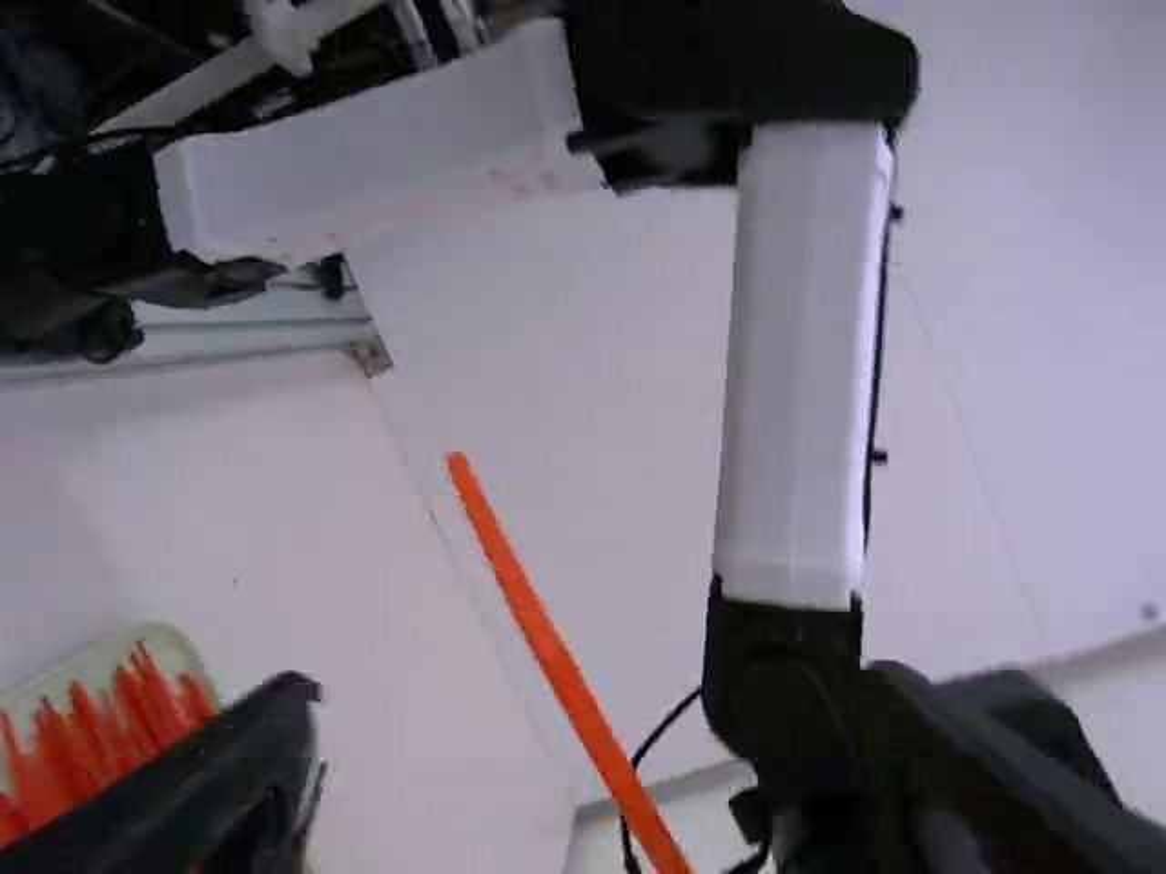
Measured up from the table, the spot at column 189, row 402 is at 0.0 centimetres.
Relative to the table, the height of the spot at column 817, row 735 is 36.6 centimetres.
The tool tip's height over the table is 35.0 centimetres.
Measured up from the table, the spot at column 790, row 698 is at 36.2 centimetres.
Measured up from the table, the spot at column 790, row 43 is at 44.7 centimetres.
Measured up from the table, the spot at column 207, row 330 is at 3.5 centimetres.
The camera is 38.2 centimetres above the table.
